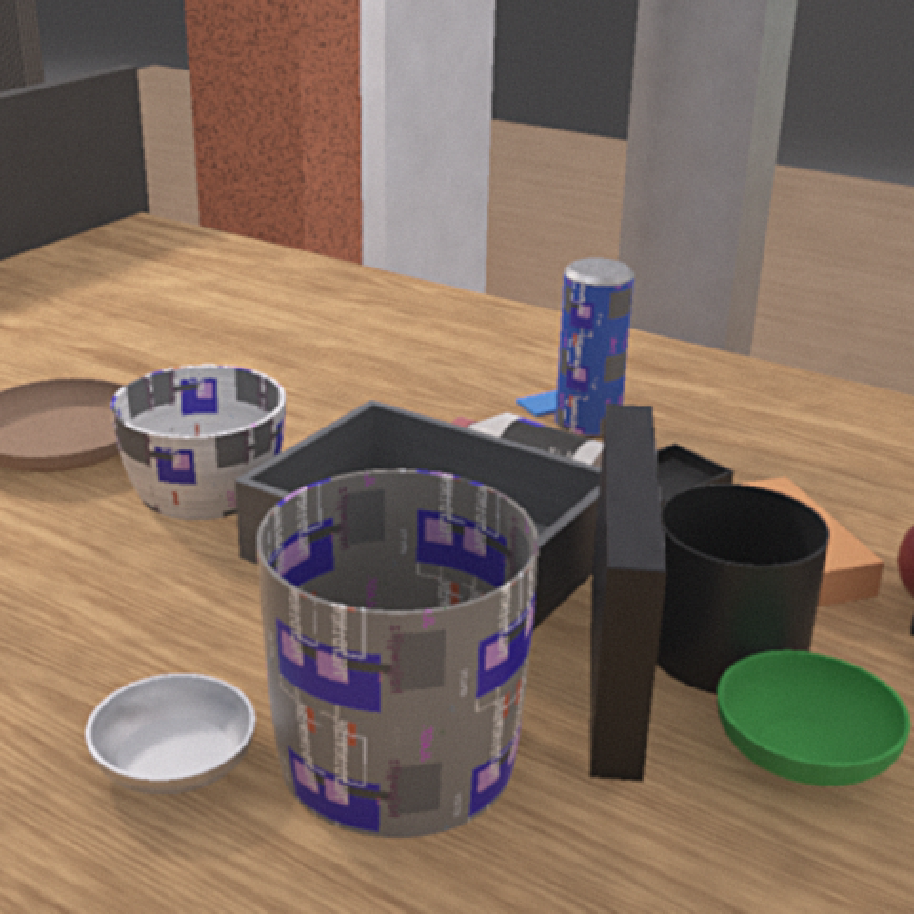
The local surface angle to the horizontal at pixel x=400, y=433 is 90 degrees.
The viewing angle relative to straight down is 63 degrees.
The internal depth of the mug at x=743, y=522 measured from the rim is 83 mm.
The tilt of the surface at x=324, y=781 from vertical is 5 degrees.
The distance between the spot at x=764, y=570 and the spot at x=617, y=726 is 122 mm.
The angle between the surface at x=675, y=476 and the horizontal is 0 degrees.
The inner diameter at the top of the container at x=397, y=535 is 134 mm.
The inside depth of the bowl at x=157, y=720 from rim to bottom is 19 mm.
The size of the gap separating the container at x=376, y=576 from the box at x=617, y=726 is 34 mm.
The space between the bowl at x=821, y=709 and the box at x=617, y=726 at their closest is 38 mm.
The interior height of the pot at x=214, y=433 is 68 mm.
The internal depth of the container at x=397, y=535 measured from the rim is 133 mm.
